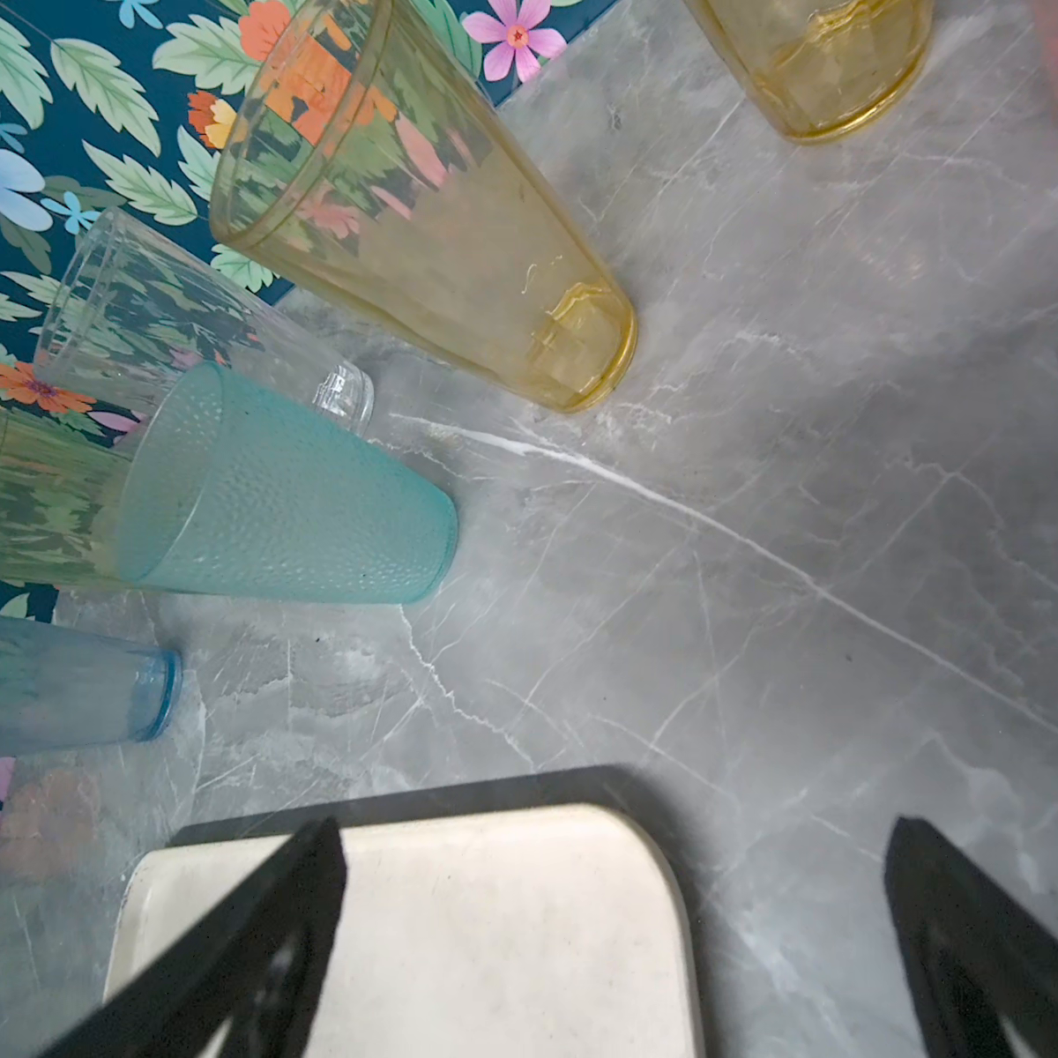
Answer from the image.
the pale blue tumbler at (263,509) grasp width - 7.2 cm
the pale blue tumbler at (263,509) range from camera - 20.9 cm
